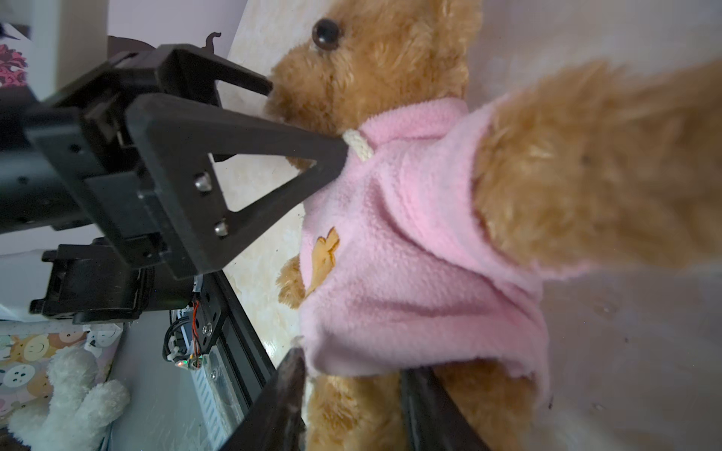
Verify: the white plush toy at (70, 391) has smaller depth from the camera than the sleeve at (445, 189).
no
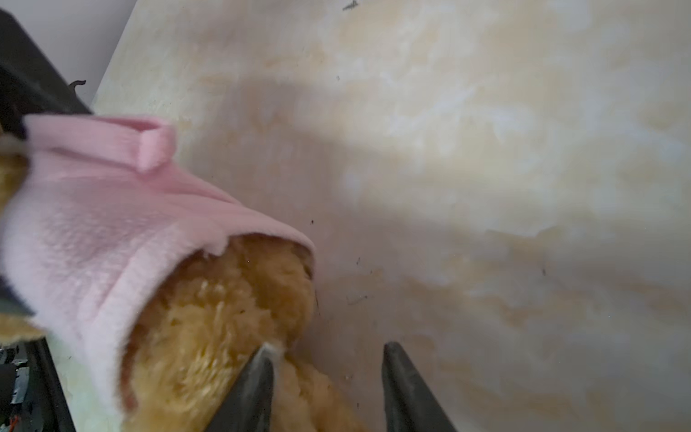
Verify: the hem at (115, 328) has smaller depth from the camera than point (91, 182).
yes
